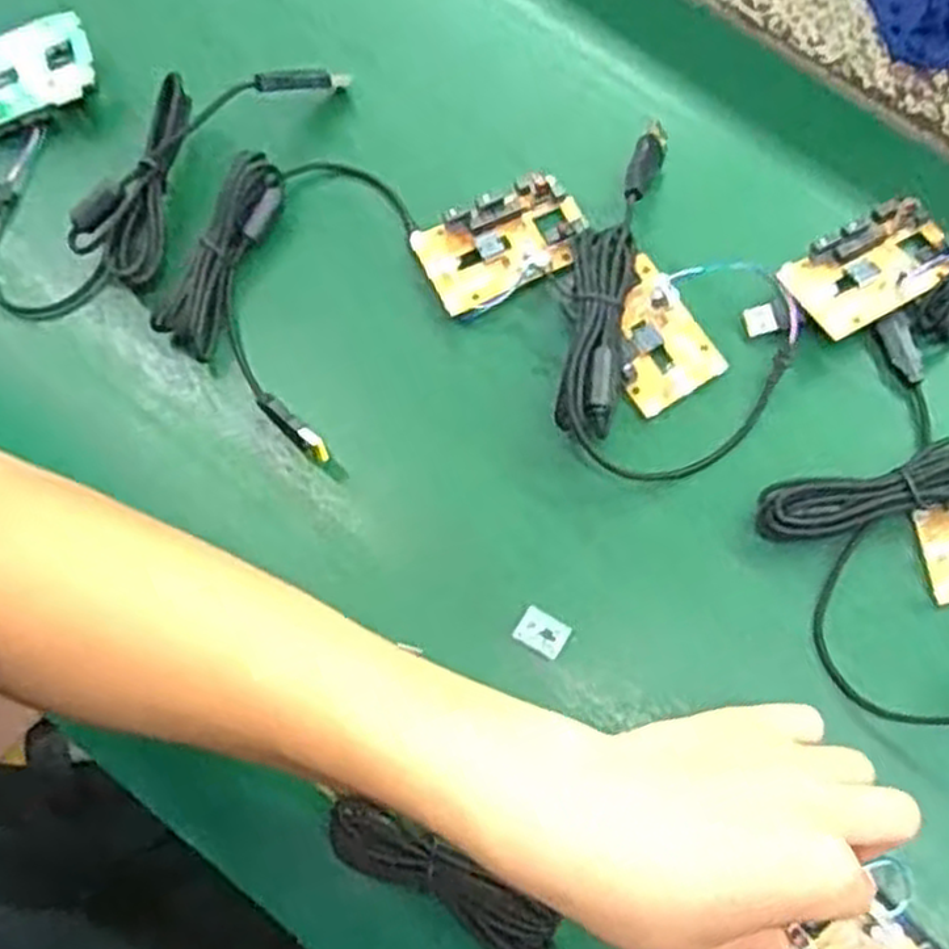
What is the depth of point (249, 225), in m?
0.435
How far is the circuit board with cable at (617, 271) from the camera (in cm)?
42.8
